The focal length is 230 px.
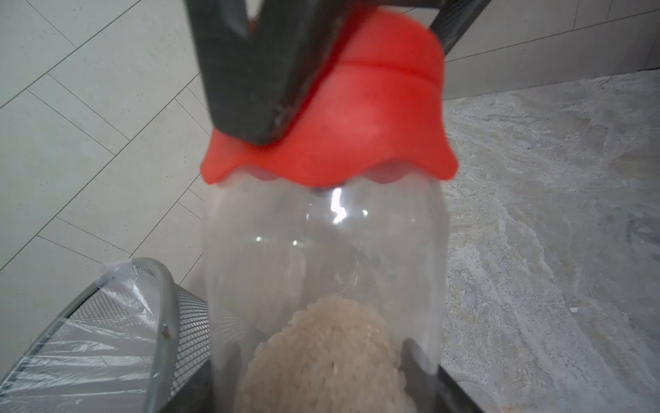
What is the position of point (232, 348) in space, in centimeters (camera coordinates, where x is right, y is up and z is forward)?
(-3.3, -4.5, 8.5)

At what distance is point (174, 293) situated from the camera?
0.152 metres

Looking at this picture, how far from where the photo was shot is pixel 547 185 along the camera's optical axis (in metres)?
0.330

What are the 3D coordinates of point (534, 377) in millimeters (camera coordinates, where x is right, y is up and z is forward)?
(222, -155, 237)

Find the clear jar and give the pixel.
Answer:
(321, 243)

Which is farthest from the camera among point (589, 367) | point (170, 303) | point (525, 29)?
point (525, 29)

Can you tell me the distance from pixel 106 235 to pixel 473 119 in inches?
29.87

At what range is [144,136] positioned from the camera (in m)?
0.465

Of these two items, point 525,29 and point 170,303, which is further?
point 525,29

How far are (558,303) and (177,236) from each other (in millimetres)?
667

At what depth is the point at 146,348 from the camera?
0.256 metres

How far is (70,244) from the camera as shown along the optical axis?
0.421m

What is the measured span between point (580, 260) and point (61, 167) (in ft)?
2.531

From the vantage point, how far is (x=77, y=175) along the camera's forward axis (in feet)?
1.345

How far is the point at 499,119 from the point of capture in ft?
1.406

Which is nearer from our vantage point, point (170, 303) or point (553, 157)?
point (170, 303)

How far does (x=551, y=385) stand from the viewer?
22.9cm

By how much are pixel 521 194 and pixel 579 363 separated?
204mm
